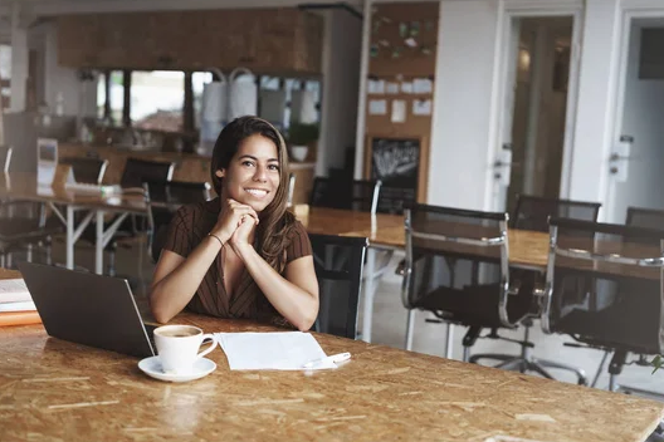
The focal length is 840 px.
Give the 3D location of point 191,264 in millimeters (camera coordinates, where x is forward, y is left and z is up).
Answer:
(2004, 337, -104)

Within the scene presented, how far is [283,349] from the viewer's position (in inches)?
67.8

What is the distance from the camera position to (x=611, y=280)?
3305 mm

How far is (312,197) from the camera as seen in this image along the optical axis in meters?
5.47

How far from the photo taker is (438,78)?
6880 millimetres

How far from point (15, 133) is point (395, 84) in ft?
16.0

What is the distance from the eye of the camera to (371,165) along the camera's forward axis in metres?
7.24

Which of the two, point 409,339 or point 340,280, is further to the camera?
point 409,339

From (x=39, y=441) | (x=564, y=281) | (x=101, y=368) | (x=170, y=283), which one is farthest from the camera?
(x=564, y=281)

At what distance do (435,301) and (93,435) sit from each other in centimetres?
265

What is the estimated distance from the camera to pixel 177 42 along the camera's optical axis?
8310 millimetres

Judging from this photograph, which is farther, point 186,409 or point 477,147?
point 477,147

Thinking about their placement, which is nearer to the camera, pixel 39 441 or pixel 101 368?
pixel 39 441

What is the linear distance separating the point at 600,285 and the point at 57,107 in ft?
25.4

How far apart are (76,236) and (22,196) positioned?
0.40 meters

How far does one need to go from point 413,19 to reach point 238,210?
5.27 meters

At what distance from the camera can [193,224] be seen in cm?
218

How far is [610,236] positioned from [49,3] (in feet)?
25.5

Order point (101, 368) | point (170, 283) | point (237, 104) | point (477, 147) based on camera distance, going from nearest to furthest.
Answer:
point (101, 368), point (170, 283), point (477, 147), point (237, 104)

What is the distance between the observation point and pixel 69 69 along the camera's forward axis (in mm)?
9770

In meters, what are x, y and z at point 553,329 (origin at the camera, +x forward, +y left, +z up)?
(3.46, -0.91, -0.45)

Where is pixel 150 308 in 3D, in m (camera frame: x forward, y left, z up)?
(2.04, 0.44, -0.21)

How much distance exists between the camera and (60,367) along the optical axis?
4.95ft
